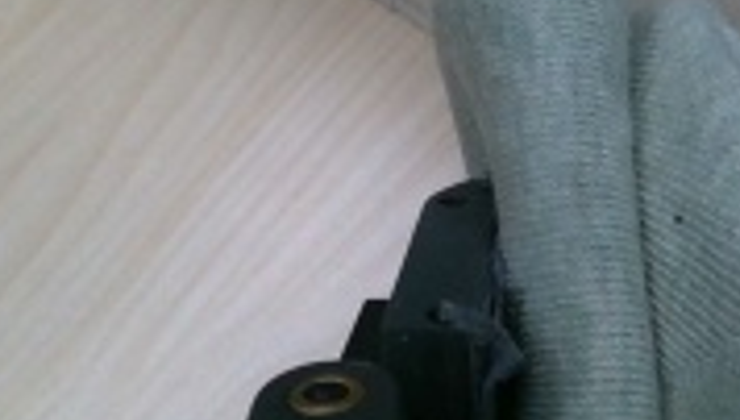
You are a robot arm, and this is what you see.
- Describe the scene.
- A folded or rolled grey-green cloth lies on the right, on a pale surface with a wood-like look. A black part, probably the gripper's, reaches up from the bottom edge and sits against the cloth. The picture is rather blurry.
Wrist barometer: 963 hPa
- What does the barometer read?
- The wrist barometer reads 963 hPa.
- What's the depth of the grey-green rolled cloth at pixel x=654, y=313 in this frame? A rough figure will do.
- 0.08 meters.
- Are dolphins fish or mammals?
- Dolphins are mammals.
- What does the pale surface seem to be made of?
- Wood or wood-look laminate
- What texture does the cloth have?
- It has a fine, ribbed, knit-like texture.
